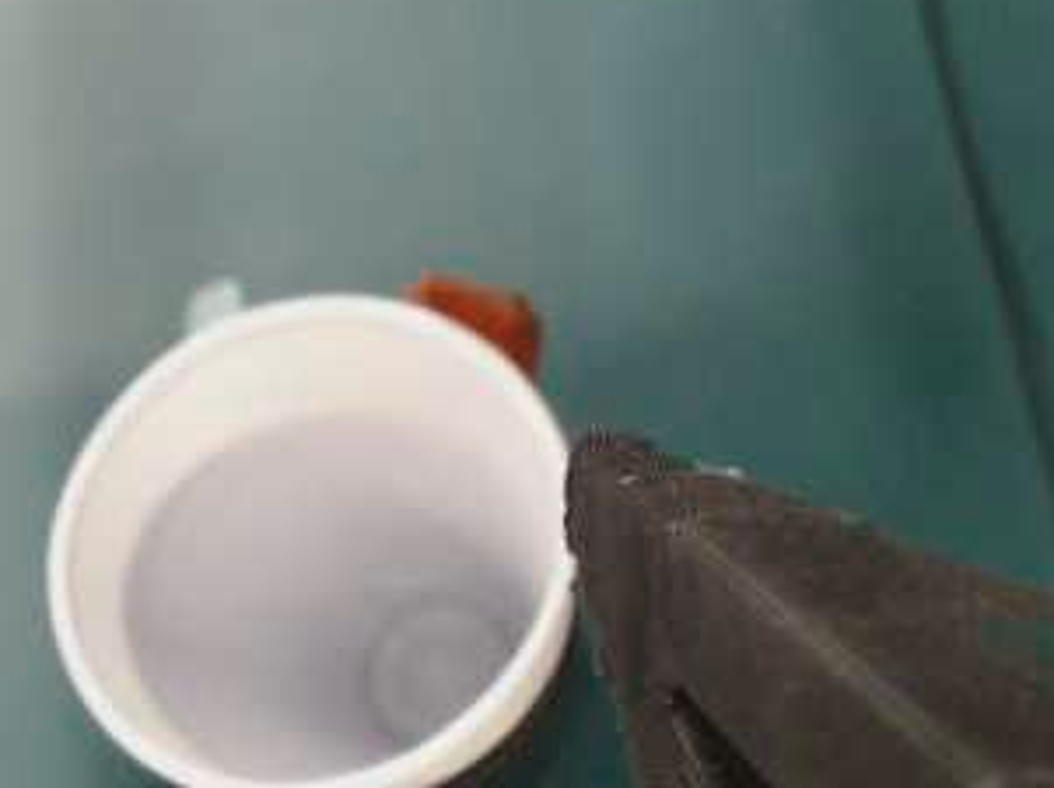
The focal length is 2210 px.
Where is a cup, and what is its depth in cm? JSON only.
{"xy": [309, 555], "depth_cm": 38.0}
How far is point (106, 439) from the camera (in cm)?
34.2
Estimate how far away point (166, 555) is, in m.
0.357
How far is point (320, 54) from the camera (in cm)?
46.0
